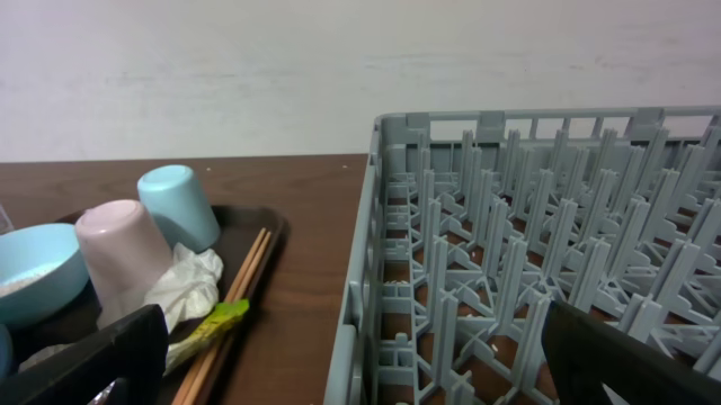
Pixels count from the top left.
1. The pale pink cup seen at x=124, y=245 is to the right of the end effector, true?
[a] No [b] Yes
a
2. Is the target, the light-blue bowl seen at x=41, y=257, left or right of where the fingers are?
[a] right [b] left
b
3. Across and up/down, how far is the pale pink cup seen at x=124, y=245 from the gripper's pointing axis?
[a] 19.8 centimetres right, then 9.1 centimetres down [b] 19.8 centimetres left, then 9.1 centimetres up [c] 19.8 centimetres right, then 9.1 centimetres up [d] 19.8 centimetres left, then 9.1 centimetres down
d
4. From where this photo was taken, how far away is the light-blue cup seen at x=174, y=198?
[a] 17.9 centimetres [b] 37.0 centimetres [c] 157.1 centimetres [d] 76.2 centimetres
b
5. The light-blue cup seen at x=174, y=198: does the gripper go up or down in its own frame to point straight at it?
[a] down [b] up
a
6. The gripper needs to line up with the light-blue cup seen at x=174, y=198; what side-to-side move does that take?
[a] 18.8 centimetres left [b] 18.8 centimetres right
a
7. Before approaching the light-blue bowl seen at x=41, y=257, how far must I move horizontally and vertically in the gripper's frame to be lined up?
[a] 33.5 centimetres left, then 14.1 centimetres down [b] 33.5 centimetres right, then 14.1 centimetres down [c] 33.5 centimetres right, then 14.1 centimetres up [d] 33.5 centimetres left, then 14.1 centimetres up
a
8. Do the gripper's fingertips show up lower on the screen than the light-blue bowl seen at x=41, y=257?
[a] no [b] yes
b
